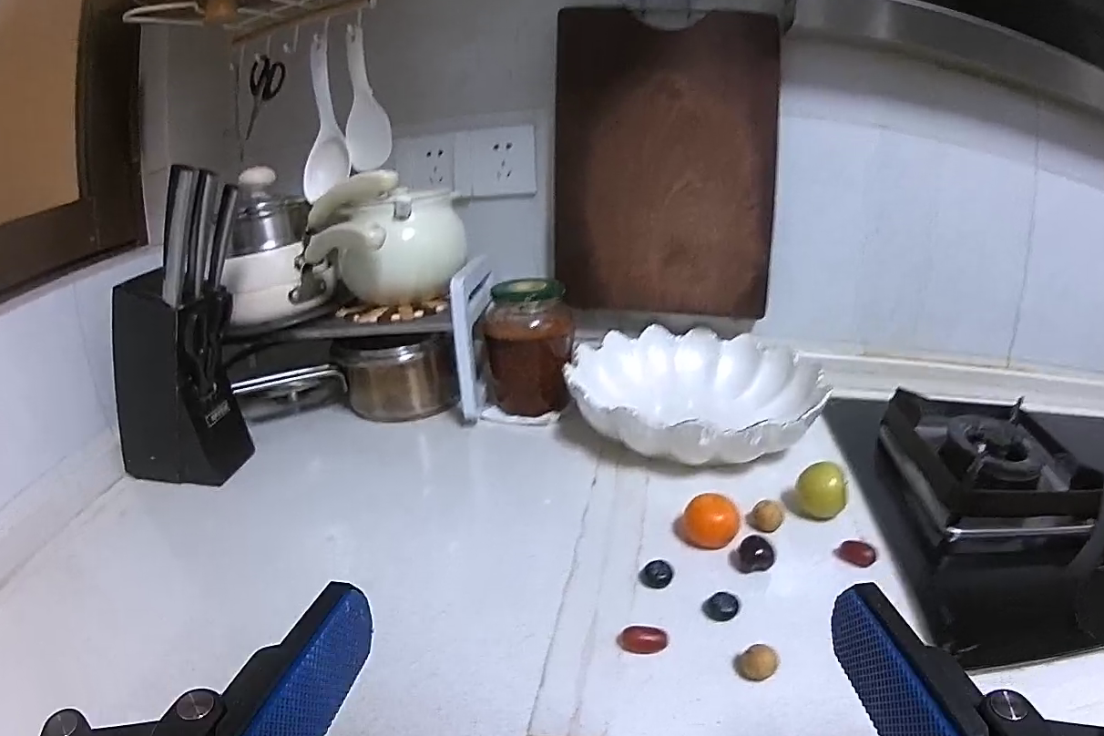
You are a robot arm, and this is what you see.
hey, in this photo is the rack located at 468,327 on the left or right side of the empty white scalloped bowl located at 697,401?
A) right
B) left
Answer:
B)
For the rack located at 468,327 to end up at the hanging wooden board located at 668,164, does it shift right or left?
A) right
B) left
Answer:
A)
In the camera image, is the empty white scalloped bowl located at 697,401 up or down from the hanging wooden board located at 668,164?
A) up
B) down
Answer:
B)
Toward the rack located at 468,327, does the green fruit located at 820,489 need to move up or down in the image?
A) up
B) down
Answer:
A)
